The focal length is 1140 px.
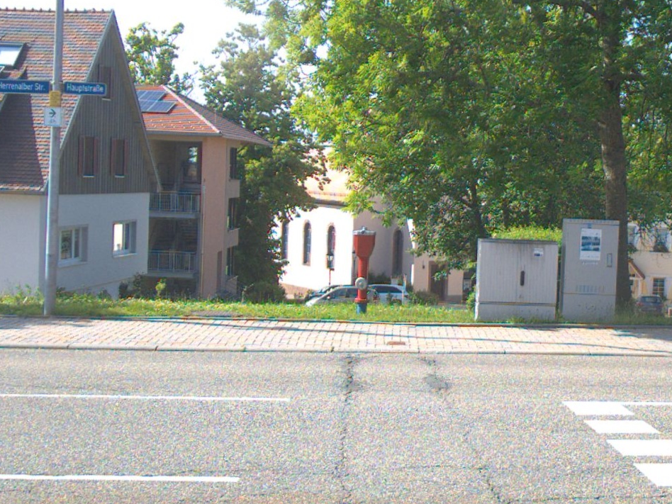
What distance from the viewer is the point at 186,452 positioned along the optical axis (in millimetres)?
7753

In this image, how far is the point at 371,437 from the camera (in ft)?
26.9

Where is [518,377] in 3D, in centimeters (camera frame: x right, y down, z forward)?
(181, 119, 1124)

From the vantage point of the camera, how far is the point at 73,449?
308 inches

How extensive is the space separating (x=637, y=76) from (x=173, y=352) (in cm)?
942

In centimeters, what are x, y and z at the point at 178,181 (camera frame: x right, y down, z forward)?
(-939, -407, 6973)

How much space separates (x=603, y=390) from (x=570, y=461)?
3170 millimetres

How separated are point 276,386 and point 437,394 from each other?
1498mm

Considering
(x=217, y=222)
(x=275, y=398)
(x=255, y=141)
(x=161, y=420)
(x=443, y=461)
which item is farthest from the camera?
(x=255, y=141)

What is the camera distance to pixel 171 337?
14.2m

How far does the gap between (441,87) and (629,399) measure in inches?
310

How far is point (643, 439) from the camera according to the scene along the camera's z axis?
8.13m

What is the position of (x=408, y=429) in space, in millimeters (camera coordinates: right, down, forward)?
(547, 1272, 8595)

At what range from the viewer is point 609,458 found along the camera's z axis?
759 cm

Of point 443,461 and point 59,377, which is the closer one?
point 443,461

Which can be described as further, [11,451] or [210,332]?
[210,332]

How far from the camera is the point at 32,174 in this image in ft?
129

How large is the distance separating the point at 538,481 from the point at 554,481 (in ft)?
0.33

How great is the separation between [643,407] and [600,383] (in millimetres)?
1449

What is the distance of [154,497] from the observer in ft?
21.2

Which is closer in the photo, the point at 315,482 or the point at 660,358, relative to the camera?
the point at 315,482

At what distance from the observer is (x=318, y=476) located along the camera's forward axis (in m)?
7.08

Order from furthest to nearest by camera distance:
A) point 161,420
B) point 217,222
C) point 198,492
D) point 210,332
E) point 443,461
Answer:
point 217,222
point 210,332
point 161,420
point 443,461
point 198,492
